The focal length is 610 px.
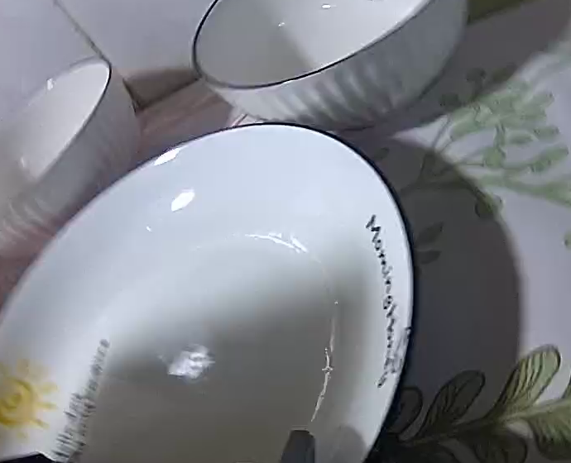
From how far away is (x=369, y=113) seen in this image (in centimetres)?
23.2

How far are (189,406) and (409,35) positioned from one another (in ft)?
0.482

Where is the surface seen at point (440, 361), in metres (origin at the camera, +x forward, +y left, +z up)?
(0.179, -0.047, -0.039)

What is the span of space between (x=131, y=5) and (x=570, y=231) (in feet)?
0.941

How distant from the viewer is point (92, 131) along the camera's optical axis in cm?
27.7

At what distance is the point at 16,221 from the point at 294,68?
14.9 cm

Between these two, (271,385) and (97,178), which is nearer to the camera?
(271,385)

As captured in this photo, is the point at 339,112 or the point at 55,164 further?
the point at 55,164

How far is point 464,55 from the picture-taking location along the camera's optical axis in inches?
10.45

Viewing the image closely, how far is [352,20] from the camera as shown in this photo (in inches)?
11.05

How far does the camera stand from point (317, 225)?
204mm

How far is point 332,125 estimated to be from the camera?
23.3cm

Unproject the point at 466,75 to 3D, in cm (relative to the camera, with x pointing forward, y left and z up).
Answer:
(25.6, -7.7, 7.0)

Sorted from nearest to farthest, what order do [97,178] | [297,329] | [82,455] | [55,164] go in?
1. [297,329]
2. [82,455]
3. [55,164]
4. [97,178]

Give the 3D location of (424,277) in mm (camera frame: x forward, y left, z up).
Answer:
(203, -46, -15)

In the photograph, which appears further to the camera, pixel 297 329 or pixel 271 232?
pixel 271 232

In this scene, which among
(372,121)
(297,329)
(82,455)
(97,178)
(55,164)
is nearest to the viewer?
(297,329)

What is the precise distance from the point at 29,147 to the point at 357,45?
20.7cm

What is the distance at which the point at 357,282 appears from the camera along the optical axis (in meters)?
0.185

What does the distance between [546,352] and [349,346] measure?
5.8 centimetres

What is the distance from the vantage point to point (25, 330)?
0.809 feet

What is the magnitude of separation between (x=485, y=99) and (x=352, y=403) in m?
0.144

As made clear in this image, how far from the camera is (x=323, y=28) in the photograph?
0.288 m
